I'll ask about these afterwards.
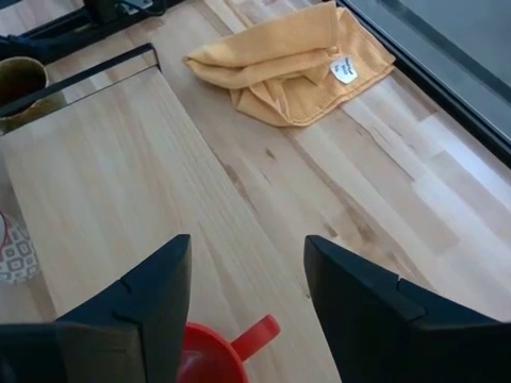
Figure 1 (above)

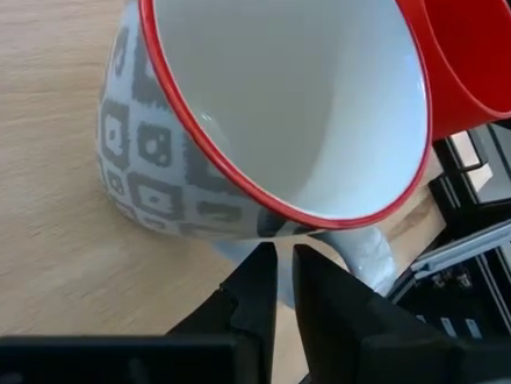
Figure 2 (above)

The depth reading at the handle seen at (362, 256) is four inches.
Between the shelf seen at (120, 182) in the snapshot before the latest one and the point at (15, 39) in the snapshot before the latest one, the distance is sixteen inches.
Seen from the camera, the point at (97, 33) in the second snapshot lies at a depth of seven inches.
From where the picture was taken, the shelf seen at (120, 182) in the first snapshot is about thirteen inches away.
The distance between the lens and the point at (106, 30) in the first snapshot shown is twenty-four inches.
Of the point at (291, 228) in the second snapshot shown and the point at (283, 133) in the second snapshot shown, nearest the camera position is the point at (291, 228) in the second snapshot shown.
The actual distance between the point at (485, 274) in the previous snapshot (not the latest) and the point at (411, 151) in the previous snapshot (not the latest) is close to eight inches.
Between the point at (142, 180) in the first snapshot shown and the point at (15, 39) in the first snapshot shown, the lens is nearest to the point at (142, 180) in the first snapshot shown.
